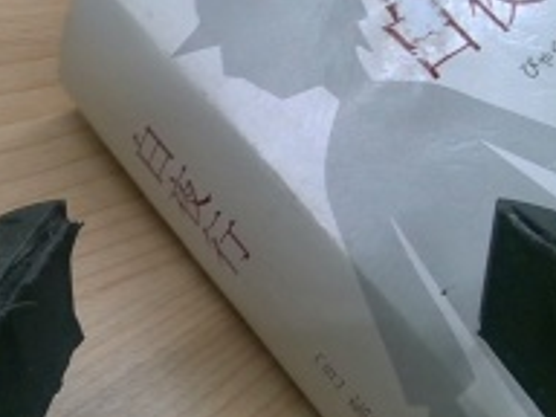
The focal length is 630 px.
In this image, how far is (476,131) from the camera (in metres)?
0.132

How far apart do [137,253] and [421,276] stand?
7.0cm

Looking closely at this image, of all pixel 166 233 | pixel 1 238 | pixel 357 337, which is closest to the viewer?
pixel 1 238

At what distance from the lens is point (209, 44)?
13.9 cm

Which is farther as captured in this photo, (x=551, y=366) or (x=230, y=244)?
(x=230, y=244)

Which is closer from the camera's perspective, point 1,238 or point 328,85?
point 1,238

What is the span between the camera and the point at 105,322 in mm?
135

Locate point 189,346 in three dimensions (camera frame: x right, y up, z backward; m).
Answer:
(-0.020, -0.031, -0.140)

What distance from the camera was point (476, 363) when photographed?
0.335 feet

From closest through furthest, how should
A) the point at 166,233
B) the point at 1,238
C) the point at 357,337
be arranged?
the point at 1,238 → the point at 357,337 → the point at 166,233

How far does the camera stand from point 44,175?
0.153m

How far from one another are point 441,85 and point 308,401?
0.247 feet

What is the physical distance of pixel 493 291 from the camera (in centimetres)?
9.9

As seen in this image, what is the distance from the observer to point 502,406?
100 millimetres

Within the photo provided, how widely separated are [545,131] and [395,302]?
52 mm

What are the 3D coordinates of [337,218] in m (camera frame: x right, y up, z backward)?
(0.011, -0.002, -0.128)

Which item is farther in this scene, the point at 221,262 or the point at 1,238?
the point at 221,262

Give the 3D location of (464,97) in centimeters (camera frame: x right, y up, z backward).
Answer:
(3.9, 2.4, -13.7)

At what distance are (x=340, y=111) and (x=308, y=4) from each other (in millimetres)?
31

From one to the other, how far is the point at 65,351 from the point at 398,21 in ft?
0.333

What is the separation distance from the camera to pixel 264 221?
13.1cm

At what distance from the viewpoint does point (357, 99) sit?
0.428 ft

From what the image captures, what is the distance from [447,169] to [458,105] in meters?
0.018
